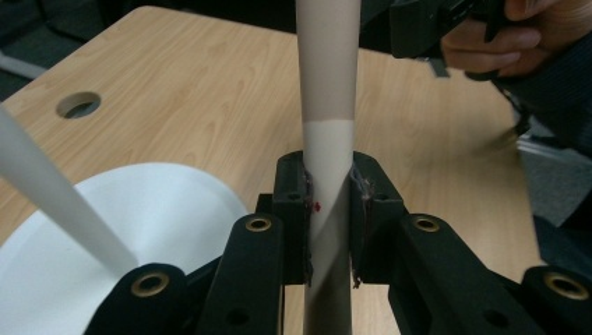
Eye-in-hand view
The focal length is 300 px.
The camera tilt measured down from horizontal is 52 degrees.
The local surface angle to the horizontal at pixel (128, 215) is 0 degrees.
